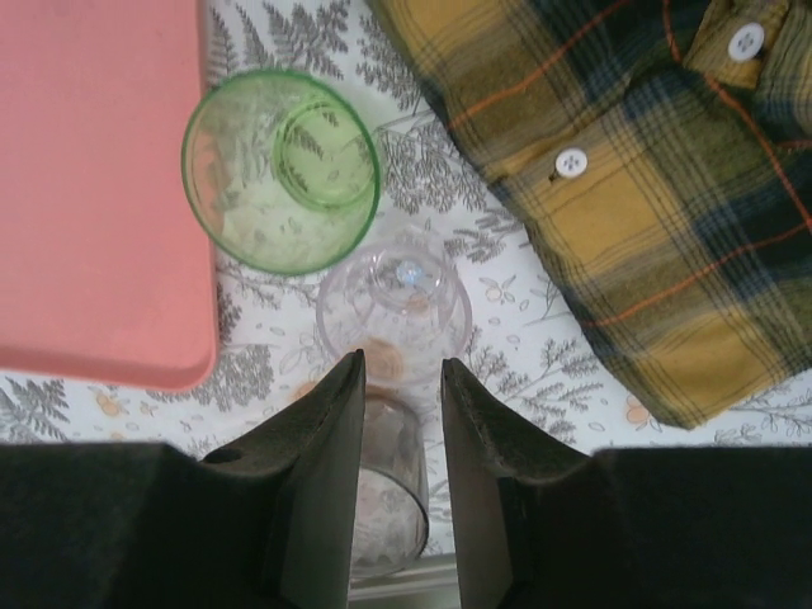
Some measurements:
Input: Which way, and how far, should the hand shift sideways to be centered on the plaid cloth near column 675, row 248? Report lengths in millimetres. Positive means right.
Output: 118
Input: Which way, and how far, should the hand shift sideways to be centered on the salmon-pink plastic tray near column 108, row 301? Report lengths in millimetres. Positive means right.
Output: -175
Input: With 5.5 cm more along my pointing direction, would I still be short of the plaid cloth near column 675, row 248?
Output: yes
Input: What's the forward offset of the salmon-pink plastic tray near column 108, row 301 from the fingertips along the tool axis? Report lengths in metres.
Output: 0.11
